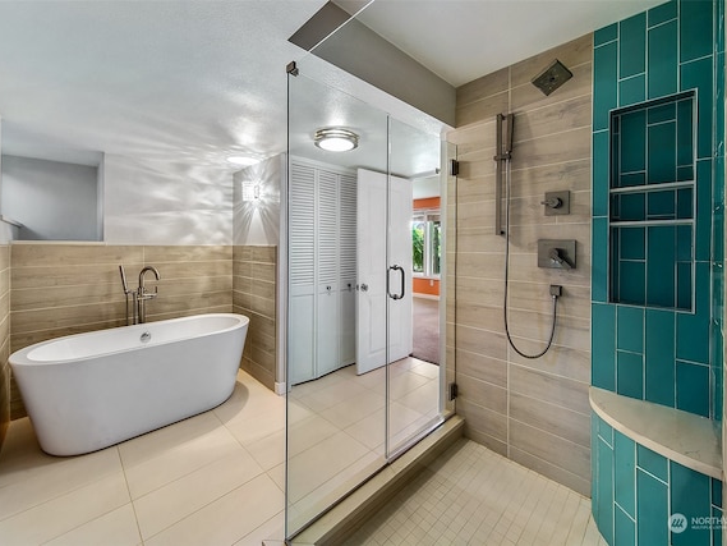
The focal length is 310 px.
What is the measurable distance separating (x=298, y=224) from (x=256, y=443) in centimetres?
165

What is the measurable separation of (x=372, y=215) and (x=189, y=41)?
4.96 ft

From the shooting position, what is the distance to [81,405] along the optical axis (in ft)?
6.68

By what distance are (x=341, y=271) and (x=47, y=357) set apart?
7.64 ft

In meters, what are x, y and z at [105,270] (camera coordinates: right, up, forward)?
(-2.51, 0.02, 2.92)

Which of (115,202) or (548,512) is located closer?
(548,512)

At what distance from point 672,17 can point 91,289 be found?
4440 mm

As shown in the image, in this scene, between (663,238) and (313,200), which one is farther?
(313,200)

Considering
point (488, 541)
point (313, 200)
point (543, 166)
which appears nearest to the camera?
point (488, 541)

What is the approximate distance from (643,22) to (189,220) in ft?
12.7

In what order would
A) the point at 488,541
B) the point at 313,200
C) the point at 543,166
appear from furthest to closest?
the point at 313,200
the point at 543,166
the point at 488,541

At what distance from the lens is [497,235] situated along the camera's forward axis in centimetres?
207

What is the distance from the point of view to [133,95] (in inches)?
75.2

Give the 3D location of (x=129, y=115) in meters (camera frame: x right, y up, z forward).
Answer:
(-1.70, 1.14, 2.20)

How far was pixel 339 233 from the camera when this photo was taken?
8.01 feet

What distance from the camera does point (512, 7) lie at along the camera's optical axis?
1534 millimetres

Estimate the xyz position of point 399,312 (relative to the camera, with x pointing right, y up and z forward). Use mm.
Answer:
(303, -342, 2685)

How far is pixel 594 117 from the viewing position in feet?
5.58

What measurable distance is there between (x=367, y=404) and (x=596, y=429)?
1410mm

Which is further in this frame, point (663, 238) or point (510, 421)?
point (510, 421)

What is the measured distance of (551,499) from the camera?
176cm

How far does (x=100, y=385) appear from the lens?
6.88 ft

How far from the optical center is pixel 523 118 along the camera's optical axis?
1.95m
